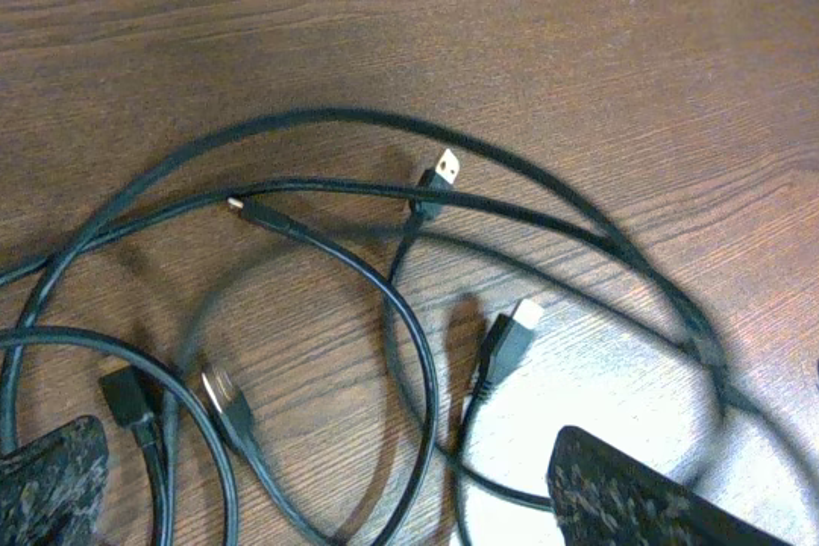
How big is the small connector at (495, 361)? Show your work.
Physical span ≈ 5.5 cm
Opposite edges: (476, 398), (529, 301)
Apparent span = √((529 − 476)² + (398 − 301)²) = 111 px
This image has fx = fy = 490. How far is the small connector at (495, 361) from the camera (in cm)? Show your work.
Depth = focal length × physical span ÷ apparent span = 490 × 5.5 ÷ 111 = 24.3 cm
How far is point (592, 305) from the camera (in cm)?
27.5
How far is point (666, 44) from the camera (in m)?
0.319
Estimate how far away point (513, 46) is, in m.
0.269
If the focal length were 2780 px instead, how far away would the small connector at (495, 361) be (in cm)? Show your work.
Depth = focal length × physical span ÷ apparent span = 2780 × 5.5 ÷ 111 = 137.7 cm
